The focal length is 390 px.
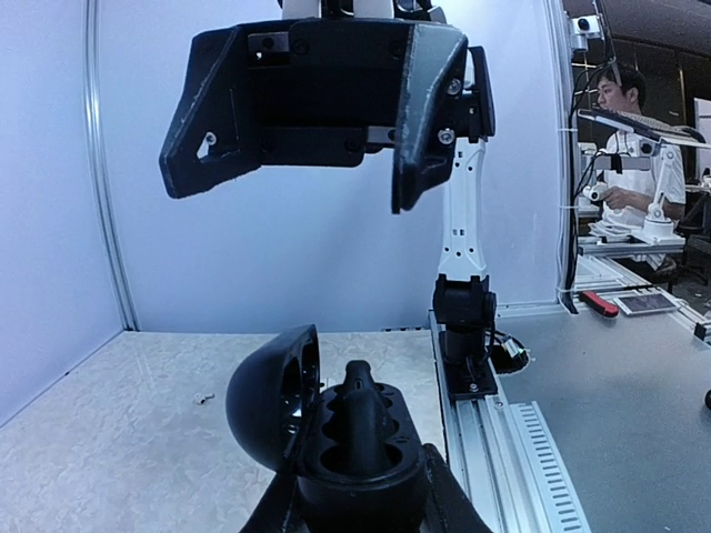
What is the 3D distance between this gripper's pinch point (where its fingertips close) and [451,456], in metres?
0.363

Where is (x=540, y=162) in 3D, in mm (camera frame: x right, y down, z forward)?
(359, -205, 694)

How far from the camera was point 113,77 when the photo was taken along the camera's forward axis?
72.3cm

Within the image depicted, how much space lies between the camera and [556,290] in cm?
76.2

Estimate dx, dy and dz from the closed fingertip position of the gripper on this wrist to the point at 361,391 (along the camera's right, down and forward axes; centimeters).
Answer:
(0.0, -2.5, -1.5)

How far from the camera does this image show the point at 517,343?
2.010 ft

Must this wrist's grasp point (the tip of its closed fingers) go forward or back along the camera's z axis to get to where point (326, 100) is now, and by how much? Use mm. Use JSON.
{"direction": "forward", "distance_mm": 62}

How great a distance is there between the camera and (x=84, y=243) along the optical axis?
74.9 centimetres

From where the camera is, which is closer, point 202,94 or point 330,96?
point 202,94

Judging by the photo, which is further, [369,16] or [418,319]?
[418,319]

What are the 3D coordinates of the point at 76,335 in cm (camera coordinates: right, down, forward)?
(-61.7, 15.1, 70.1)

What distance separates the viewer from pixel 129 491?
0.355 metres

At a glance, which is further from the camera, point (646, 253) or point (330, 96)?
point (646, 253)

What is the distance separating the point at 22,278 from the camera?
562 millimetres

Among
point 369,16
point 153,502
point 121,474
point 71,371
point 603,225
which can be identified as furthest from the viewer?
point 603,225

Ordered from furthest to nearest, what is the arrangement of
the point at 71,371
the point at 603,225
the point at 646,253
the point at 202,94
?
1. the point at 603,225
2. the point at 646,253
3. the point at 71,371
4. the point at 202,94

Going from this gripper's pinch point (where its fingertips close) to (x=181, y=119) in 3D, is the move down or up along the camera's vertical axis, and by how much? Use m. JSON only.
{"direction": "up", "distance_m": 0.096}

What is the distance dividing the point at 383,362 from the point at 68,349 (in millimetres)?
664

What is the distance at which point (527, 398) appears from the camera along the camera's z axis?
1.573ft

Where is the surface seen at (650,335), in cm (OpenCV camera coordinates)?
(53.3, 12.5, 56.8)

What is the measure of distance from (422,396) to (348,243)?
361mm

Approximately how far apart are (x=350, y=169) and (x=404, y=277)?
0.787 ft

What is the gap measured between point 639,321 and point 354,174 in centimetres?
63.4

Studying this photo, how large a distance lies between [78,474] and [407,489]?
0.534 meters

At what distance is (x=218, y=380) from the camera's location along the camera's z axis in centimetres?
60.6

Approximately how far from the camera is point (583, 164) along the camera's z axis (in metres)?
0.668

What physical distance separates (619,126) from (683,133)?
0.211 m
